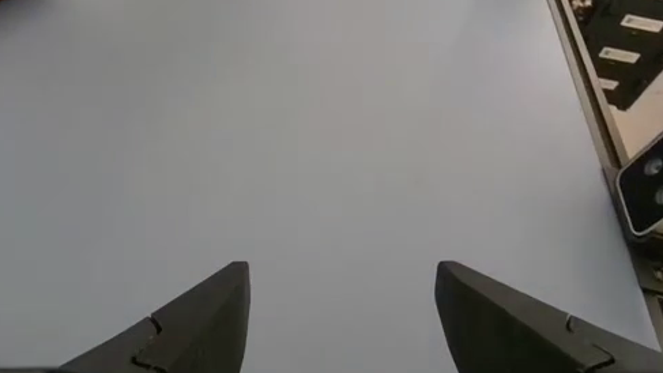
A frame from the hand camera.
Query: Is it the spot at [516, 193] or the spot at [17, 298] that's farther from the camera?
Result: spot at [516, 193]
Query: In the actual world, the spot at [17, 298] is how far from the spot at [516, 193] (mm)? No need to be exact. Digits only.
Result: 247
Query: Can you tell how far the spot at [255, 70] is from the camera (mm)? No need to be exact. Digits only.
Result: 291
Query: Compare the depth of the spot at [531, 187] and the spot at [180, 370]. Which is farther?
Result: spot at [531, 187]
